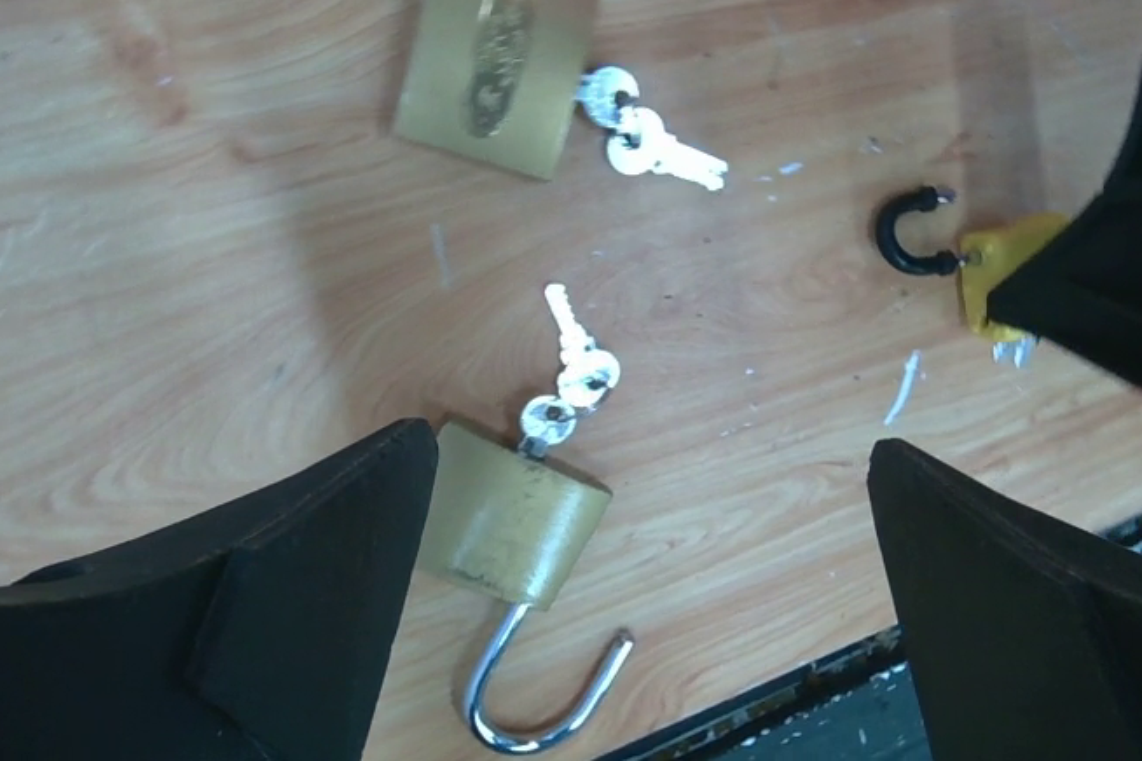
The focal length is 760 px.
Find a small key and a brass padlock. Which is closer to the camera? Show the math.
Small key: at (646, 150), depth ≈ 26.2 cm
Brass padlock: at (507, 18), depth ≈ 22.7 cm
Depths: 22.7 < 26.2
Closer: brass padlock
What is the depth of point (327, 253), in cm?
23.9
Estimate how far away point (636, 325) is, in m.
0.277
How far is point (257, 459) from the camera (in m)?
0.244
